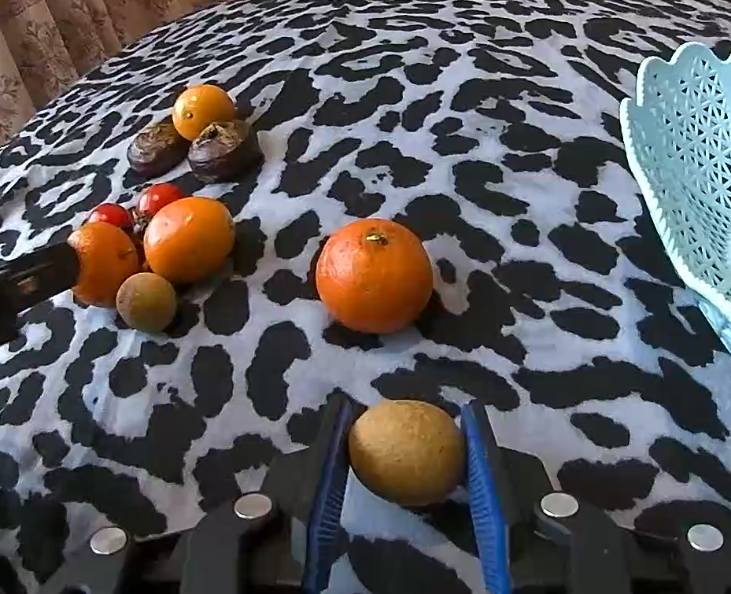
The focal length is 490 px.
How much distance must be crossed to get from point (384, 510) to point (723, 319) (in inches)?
4.09

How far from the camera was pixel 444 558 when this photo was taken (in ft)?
0.385

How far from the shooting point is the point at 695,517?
10.4 centimetres

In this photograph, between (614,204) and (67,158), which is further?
(67,158)

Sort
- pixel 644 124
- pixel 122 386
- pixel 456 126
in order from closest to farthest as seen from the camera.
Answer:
pixel 644 124 < pixel 122 386 < pixel 456 126

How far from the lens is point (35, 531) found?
0.137 metres

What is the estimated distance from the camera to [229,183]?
0.825 ft

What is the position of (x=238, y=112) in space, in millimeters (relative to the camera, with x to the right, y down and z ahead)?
(-86, -122, 297)

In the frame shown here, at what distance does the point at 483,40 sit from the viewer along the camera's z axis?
0.955ft

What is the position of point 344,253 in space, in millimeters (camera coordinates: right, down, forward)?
(-7, -14, 157)

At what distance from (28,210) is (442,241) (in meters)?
0.310

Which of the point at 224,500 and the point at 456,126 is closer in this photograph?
the point at 224,500

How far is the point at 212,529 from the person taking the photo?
6.9cm

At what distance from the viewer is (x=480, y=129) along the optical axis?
23.0 centimetres

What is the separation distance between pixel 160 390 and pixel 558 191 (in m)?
0.183

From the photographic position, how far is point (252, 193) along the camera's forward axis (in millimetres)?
241

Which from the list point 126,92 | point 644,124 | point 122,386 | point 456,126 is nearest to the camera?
point 644,124

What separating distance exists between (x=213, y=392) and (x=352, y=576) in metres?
0.084

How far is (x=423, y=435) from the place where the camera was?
106mm

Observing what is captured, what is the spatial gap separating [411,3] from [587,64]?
198 mm

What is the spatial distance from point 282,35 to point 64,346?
310 millimetres

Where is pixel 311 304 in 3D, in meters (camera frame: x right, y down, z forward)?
(-0.021, 0.003, 0.184)

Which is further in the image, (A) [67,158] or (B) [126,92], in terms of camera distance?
(B) [126,92]
